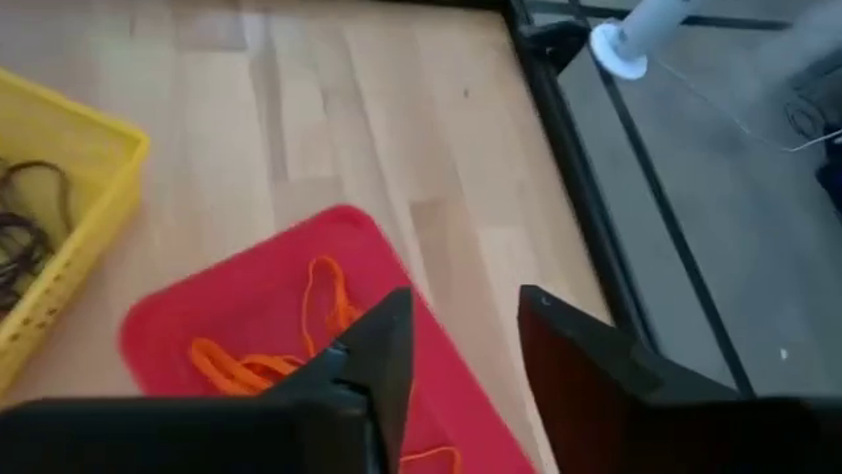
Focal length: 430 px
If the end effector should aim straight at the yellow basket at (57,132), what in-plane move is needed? left by 20.8 cm and up by 2.9 cm
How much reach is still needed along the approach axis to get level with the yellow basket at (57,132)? 13.9 cm
